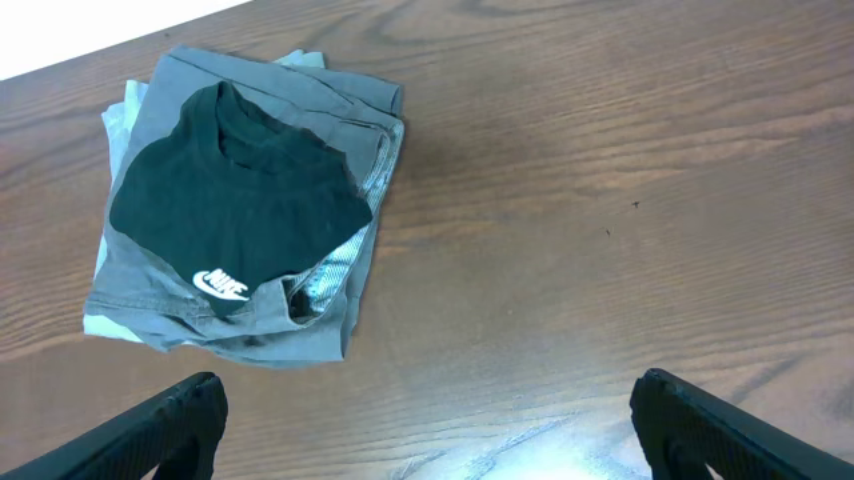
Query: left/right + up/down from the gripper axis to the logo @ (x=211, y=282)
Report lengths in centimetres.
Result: left 16.6; down 10.1
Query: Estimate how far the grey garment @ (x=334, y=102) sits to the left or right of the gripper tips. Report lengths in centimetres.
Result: left 9.2
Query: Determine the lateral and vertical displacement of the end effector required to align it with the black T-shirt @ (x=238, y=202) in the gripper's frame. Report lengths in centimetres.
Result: left 15.3; down 5.2
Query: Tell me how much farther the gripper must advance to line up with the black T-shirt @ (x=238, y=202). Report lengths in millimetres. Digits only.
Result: 251
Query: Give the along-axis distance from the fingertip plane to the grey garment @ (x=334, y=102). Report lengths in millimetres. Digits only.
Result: 357
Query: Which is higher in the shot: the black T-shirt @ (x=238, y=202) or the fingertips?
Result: the black T-shirt @ (x=238, y=202)
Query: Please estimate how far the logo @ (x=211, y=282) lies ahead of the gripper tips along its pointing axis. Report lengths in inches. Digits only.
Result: 8.3
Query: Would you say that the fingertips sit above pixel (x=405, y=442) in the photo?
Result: yes
